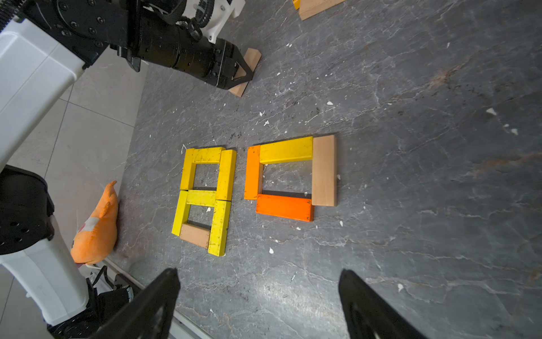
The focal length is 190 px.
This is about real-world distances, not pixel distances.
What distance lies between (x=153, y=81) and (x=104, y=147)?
0.281 metres

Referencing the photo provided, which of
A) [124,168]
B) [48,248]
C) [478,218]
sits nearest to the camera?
[478,218]

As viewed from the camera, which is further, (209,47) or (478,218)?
(209,47)

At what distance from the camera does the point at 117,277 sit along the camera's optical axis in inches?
20.71

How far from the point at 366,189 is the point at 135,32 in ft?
1.064

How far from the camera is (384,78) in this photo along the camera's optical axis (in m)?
0.250

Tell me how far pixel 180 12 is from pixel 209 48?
64 millimetres

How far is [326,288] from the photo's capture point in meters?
0.237

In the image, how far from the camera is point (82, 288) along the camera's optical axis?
1.200 ft

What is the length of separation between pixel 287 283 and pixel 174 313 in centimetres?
22.5

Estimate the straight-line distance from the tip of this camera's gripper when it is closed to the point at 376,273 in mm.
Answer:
184

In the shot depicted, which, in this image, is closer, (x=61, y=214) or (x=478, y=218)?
(x=478, y=218)

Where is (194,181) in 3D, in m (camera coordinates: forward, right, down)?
(0.432, -0.152, 0.024)

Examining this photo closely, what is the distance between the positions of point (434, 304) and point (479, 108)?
0.616 ft

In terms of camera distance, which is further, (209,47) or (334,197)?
(209,47)

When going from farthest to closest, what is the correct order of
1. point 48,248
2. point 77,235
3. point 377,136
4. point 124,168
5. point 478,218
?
point 124,168 > point 77,235 > point 48,248 > point 377,136 > point 478,218

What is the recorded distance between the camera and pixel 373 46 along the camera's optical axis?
266 mm

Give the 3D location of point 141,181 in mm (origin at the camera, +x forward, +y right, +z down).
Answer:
(579, -365, 34)

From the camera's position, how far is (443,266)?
18.4 centimetres

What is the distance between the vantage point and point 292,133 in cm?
31.2

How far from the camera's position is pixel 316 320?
23.6 cm

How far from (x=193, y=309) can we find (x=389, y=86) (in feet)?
1.534

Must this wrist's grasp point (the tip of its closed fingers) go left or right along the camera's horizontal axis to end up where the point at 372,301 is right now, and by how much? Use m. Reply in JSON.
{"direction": "right", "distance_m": 0.042}

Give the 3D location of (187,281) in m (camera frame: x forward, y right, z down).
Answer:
(0.379, -0.148, 0.209)

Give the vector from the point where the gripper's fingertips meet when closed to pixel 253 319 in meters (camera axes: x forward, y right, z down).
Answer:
(0.188, -0.012, 0.158)

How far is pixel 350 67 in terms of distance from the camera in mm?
279

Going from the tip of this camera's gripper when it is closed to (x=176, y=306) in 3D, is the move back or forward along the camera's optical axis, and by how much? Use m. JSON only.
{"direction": "back", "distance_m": 0.018}
